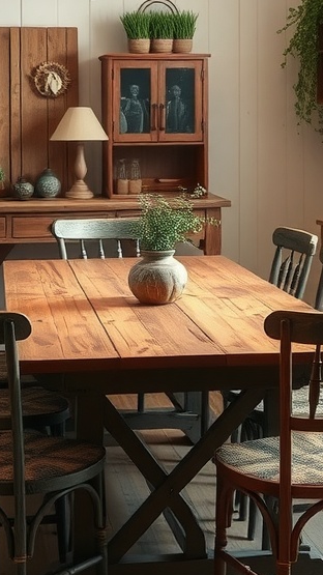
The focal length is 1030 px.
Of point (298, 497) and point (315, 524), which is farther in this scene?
point (315, 524)

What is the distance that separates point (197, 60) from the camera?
18.5 ft

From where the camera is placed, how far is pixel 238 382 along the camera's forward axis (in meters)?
2.74

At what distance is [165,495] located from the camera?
2.90m

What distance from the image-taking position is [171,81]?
564 centimetres

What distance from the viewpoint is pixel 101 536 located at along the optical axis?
2783 mm

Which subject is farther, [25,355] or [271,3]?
[271,3]

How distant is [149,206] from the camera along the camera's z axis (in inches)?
135

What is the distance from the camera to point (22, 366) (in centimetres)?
253

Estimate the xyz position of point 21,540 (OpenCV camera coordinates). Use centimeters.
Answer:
(-34, 61, 256)

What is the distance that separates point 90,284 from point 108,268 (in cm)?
40

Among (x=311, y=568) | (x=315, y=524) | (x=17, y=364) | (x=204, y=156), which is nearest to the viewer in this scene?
(x=17, y=364)

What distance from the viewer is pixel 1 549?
135 inches

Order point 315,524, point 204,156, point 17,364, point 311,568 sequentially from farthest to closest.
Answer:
point 204,156 → point 315,524 → point 311,568 → point 17,364

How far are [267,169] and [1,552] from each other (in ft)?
11.1

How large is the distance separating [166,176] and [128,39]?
0.82 meters

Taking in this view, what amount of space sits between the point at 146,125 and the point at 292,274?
5.57 feet

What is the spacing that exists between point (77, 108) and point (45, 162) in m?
0.44

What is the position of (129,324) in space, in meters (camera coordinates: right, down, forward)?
(-0.09, 0.11, 3.02)

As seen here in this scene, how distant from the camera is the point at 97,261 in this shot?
14.2 ft

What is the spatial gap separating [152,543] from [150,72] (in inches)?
118

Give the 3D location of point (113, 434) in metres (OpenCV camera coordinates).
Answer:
(-0.13, 0.40, 2.88)

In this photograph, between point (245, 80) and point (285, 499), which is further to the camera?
point (245, 80)
